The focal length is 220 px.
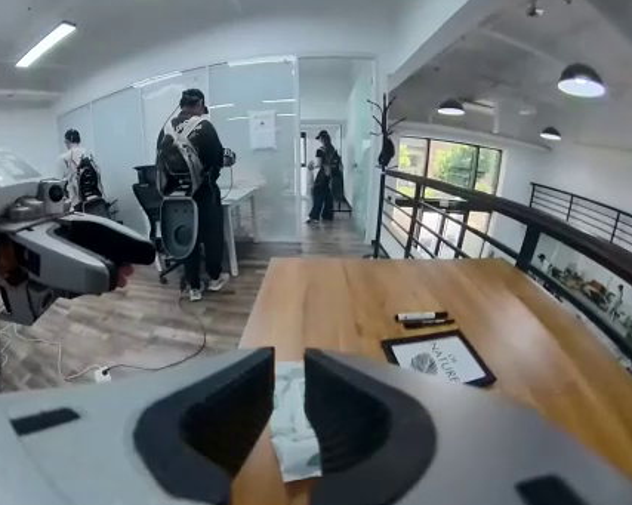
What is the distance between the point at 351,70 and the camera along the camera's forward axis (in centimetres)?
219.3

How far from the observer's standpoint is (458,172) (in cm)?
565.8

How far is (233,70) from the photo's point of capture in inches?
79.75

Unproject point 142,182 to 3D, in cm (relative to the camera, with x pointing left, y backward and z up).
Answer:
(142.2, -147.2, 56.8)

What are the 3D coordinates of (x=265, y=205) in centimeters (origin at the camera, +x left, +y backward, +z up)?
(64.2, -276.2, 60.9)

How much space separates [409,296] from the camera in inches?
24.78

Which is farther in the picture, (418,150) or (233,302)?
(418,150)

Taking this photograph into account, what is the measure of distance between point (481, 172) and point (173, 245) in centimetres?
762.1

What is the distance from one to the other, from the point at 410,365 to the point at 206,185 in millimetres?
1595

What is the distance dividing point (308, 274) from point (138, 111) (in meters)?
3.320

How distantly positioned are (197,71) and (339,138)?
2415 mm

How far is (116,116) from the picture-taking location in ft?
6.827

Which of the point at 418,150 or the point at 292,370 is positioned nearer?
the point at 292,370

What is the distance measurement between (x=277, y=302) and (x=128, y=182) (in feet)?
11.175

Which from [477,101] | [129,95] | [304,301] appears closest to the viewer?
[304,301]

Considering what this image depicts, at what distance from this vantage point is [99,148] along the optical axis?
2237 mm

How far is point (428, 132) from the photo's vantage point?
464.2cm

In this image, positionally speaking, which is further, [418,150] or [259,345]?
[418,150]

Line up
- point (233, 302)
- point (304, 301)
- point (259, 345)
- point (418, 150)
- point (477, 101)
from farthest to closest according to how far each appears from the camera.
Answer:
point (418, 150), point (477, 101), point (233, 302), point (304, 301), point (259, 345)

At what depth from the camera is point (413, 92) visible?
386.7 centimetres

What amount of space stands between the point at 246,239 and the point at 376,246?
1.705m

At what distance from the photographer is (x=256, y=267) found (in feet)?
7.680

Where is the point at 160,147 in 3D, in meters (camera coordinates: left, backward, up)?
(1.068, -1.232, 0.728)
